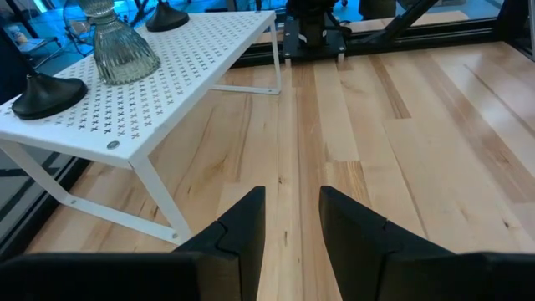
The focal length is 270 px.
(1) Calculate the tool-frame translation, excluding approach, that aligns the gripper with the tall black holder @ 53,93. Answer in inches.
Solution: Left: 8.9 inches; up: 0.8 inches
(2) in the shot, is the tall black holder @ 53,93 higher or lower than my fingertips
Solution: Higher
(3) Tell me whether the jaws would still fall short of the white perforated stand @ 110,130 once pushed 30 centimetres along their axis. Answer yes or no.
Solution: No
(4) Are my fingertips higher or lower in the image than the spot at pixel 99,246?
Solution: Higher
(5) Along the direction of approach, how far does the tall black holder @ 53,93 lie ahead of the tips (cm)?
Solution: ~17.3 centimetres
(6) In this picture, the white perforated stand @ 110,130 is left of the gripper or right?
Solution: Left
